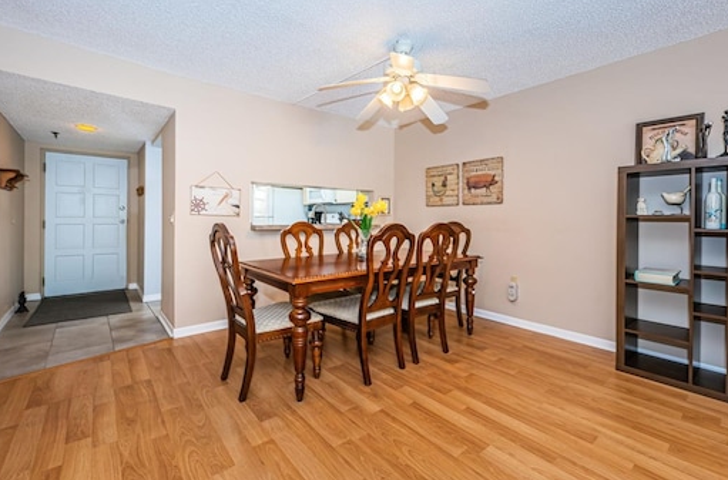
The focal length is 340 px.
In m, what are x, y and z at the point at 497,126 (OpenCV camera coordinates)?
(1.40, -1.18, 3.42)

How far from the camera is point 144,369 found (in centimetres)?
249

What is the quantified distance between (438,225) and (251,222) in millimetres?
2006

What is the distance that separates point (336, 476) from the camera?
4.63 feet

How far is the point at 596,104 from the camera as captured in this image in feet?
8.86

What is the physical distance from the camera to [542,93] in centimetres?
305

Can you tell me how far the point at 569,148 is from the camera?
2879 mm

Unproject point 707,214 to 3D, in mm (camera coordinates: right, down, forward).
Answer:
(2155, -161, 1987)

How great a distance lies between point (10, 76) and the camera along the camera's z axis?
251cm

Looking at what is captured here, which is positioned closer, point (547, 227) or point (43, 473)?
point (43, 473)

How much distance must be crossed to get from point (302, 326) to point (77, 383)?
1569mm

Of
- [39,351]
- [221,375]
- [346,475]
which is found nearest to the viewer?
[346,475]

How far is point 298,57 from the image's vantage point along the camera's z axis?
2666mm

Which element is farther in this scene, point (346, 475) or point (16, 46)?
point (16, 46)

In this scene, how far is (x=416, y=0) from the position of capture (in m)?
1.94

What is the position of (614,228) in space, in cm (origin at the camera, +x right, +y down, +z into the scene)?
(203, -9, 261)

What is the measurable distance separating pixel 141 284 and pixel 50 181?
5.92ft

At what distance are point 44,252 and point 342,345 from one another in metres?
4.52

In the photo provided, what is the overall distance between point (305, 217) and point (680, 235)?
11.1 feet

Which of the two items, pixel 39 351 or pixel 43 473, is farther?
pixel 39 351

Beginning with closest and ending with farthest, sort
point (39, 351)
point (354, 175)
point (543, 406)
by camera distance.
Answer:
point (543, 406)
point (39, 351)
point (354, 175)

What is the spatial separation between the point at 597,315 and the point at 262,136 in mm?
3536

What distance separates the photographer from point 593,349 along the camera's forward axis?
105 inches
